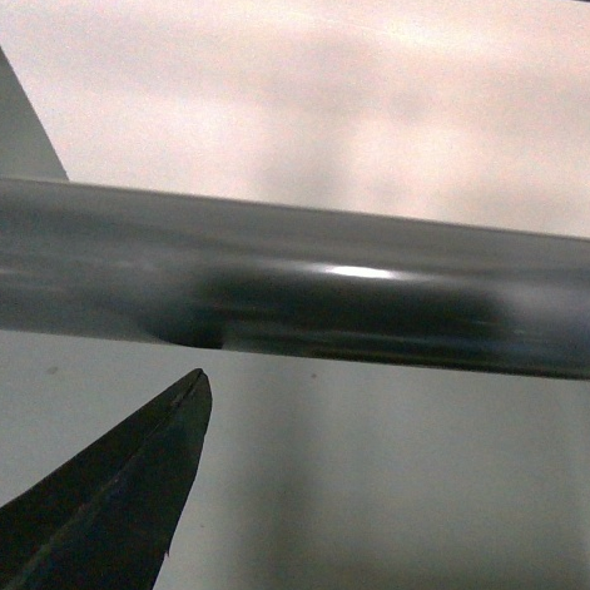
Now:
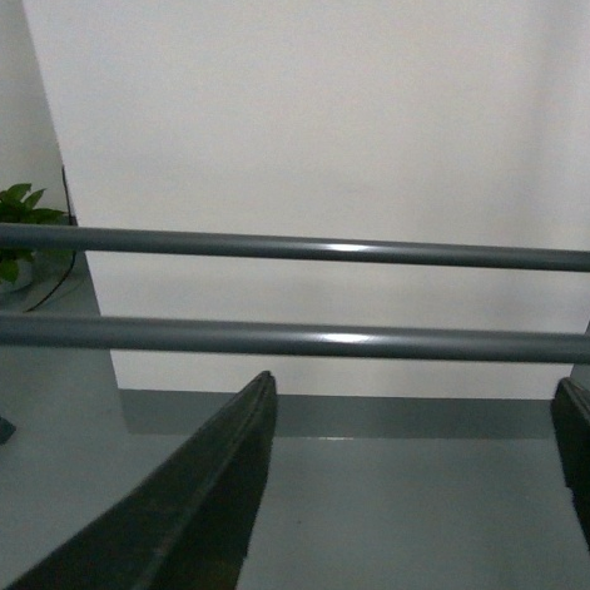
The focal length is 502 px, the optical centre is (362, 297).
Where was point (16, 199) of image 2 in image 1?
out of view
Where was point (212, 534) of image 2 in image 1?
on the gripper
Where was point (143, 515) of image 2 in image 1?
on the gripper
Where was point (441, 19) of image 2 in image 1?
out of view
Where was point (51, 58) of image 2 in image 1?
out of view
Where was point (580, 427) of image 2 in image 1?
on the gripper
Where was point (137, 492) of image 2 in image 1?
on the gripper
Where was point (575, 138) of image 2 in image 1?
out of view
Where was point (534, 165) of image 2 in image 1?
out of view
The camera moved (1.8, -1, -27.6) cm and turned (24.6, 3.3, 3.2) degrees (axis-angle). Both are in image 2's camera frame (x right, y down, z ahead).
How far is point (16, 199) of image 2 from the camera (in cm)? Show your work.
Same point in image 1: out of view, so can't triangulate
Depth by eye ≈ 133.3 cm
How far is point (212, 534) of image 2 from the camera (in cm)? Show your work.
Same point in image 1: it moves with the camera, so can't triangulate
Depth by eye ≈ 7.1 cm
